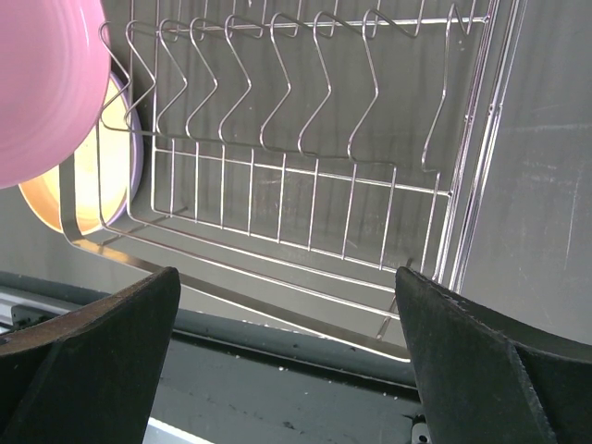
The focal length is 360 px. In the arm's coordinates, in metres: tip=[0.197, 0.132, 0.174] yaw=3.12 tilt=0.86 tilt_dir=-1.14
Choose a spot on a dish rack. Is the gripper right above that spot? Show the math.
Dish rack: pixel (319, 133)
Spot straight below the gripper: (381, 228)
Gap right in the image ≈ -0.055 m
Gap up in the image ≈ 0.078 m
Image right, in the arm's axes = (cos(yaw), sin(yaw)) = (cos(3.12), sin(3.12)) = (-1.000, 0.022)
Image up, in the arm's axes = (-sin(yaw), cos(yaw)) = (-0.022, -1.000)
Move = gap right × image right + gap up × image up = -0.055 × (-1.000, 0.022) + 0.078 × (-0.022, -1.000) = (0.053, -0.079) m
Goal = tip + move = (0.197, 0.132) + (0.053, -0.079) = (0.250, 0.053) m
Length of the move = √(0.053² + (-0.079)²) = 0.095 m
Lined up (within 0.02 m)? 0.095 ≥ 0.02, so no
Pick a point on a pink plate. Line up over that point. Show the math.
Pink plate: pixel (54, 55)
Spot straight below the gripper: (381, 228)
Gap right in the image ≈ -0.223 m
Gap up in the image ≈ 0.131 m
Image right, in the arm's axes = (cos(yaw), sin(yaw)) = (cos(3.12), sin(3.12)) = (-1.000, 0.022)
Image up, in the arm's axes = (-sin(yaw), cos(yaw)) = (-0.022, -1.000)
Move = gap right × image right + gap up × image up = -0.223 × (-1.000, 0.022) + 0.131 × (-0.022, -1.000) = (0.220, -0.136) m
Goal = tip + move = (0.197, 0.132) + (0.220, -0.136) = (0.417, -0.004) m
Length of the move = √(0.220² + (-0.136)²) = 0.259 m
Lined up already (within 0.02 m)? 0.259 ≥ 0.02, so no
